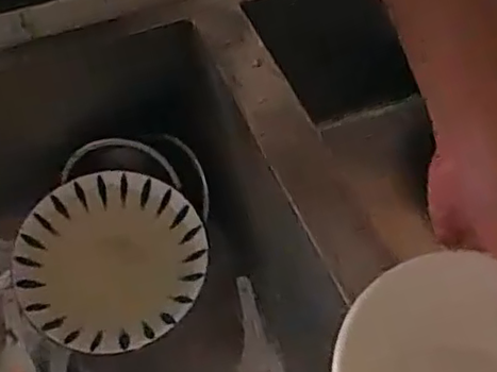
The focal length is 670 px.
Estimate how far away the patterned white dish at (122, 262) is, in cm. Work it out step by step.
Endpoints: (11, 262), (208, 262)
Real span ≈ 19.9 cm
Apparent span = 208 - 11 = 197 px
Depth = focal length × real span / apparent span = 670 × 19.9 / 197 = 67.7 cm
